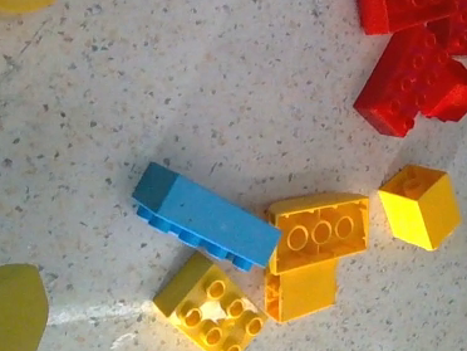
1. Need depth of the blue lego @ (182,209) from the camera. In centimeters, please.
Roughly 20.3 cm
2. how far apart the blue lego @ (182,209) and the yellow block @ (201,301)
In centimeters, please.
Roughly 5.3 cm
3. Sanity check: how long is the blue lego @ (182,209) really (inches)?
Roughly 2.7 in
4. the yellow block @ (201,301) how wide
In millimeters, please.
Roughly 31 mm
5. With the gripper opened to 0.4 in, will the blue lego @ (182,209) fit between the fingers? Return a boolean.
False
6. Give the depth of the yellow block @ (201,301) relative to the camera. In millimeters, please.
Roughly 226 mm
